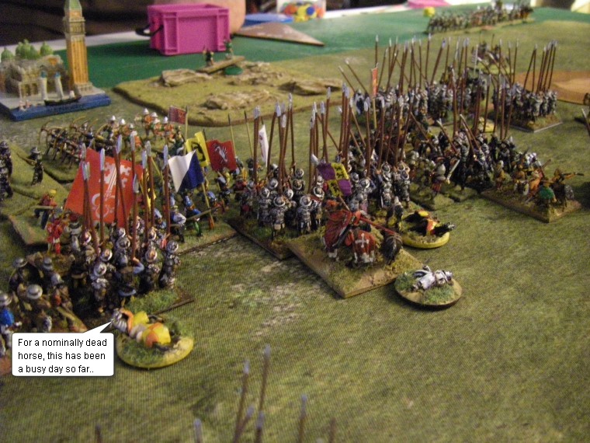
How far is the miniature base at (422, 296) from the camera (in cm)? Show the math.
Endpoints: (393, 284), (461, 296)
True span ≈ 2.7 cm
Apparent span = √((461 − 393)² + (296 − 284)²) = 69 px
Focal length ≈ 650 px
Distance from the camera = focal length × true span / apparent span = 650 × 2.7 / 69 = 25.4 cm
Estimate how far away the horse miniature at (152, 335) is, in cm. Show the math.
Endpoints: (115, 338), (194, 339)
True span ≈ 2.6 cm
Apparent span = √((194 − 115)² + (339 − 338)²) = 79 px
Distance from the camera = focal length × true span / apparent span = 650 × 2.6 / 79 = 21.4 cm
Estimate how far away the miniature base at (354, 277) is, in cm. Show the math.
Endpoints: (287, 242), (420, 266)
True span ≈ 5.7 cm
Apparent span = √((420 − 287)² + (266 − 242)²) = 135 px
Distance from the camera = focal length × true span / apparent span = 650 × 5.7 / 135 = 27.4 cm
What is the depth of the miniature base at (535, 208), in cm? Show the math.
Endpoints: (480, 194), (581, 207)
True span ≈ 5.1 cm
Apparent span = √((581 − 480)² + (207 − 194)²) = 102 px
Distance from the camera = focal length × true span / apparent span = 650 × 5.1 / 102 = 32.5 cm
